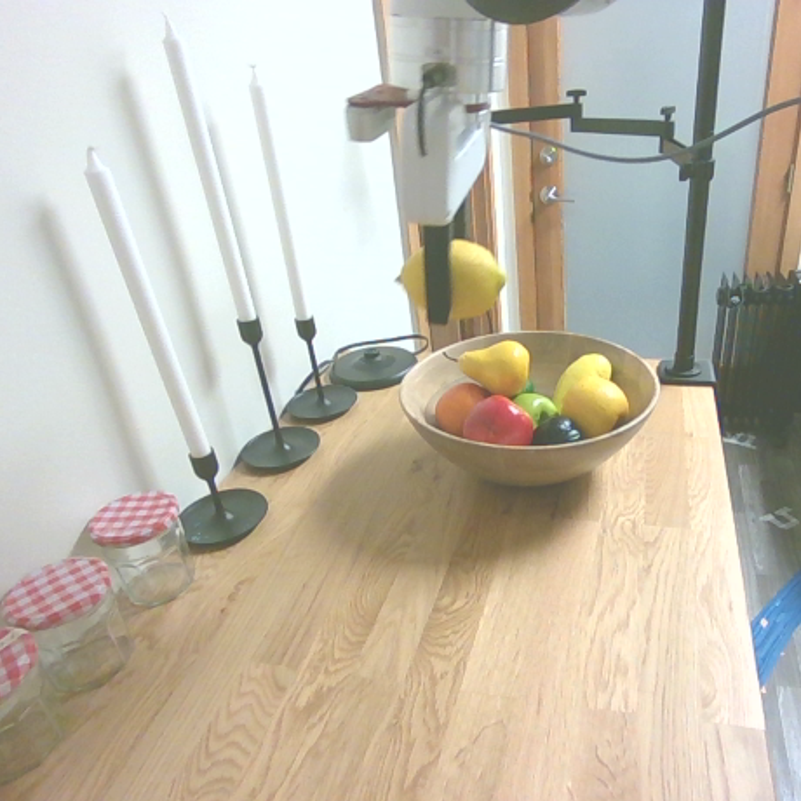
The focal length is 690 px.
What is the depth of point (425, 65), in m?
0.48
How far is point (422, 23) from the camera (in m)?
0.47
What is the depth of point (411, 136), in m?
0.46
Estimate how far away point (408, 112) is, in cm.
45.5
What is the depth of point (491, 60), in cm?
48.9
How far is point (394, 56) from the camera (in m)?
0.50
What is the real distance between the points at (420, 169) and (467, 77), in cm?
8.2
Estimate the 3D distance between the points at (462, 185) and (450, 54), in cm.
8.7
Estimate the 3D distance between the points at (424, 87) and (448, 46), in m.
0.06
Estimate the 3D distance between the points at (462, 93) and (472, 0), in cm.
10.9
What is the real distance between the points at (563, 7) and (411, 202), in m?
0.15
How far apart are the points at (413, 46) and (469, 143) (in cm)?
8.2
